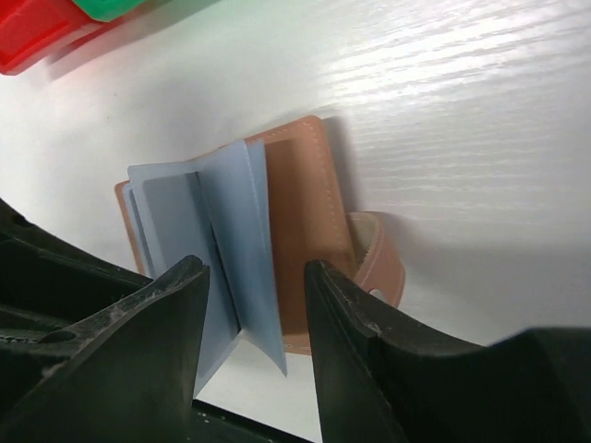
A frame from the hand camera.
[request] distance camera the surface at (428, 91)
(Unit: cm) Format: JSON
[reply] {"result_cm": 14.4}
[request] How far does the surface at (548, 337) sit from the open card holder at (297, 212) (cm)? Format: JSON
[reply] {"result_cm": 14.2}
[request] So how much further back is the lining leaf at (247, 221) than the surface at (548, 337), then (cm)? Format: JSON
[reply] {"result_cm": 13.5}
